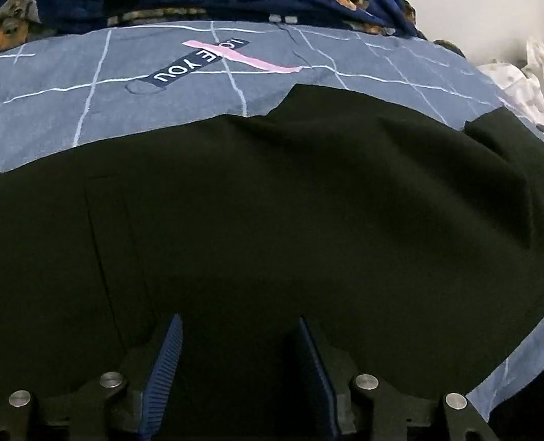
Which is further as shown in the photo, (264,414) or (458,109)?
(458,109)

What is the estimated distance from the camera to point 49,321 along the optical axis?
0.091 m

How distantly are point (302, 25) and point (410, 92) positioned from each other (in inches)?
7.47

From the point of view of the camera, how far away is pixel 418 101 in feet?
1.091

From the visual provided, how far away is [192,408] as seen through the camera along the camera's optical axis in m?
0.091

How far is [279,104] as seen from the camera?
22.4 centimetres

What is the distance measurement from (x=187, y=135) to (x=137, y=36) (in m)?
0.231

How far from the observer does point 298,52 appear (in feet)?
1.091

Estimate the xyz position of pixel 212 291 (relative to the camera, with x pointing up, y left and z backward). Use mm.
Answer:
(-28, 23, -118)

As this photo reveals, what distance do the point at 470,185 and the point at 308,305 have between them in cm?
16.3

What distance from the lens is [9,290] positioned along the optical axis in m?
0.090

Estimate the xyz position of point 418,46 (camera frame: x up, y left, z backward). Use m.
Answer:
(0.359, -0.311, -0.527)

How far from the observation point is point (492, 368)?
0.127 metres

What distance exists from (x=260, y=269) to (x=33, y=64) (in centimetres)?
32.8

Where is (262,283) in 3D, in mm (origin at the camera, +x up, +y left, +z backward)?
(-25, 4, -125)

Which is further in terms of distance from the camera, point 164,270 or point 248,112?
point 248,112

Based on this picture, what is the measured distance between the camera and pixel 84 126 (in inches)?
7.46

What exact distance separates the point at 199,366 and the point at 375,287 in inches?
3.35

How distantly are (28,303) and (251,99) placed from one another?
0.214 meters

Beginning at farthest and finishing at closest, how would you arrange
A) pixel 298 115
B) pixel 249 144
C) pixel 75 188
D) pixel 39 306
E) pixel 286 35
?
pixel 286 35
pixel 298 115
pixel 249 144
pixel 75 188
pixel 39 306

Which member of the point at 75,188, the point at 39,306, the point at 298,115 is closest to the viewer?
the point at 39,306

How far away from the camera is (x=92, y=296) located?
102mm

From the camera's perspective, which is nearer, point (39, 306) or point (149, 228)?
point (39, 306)
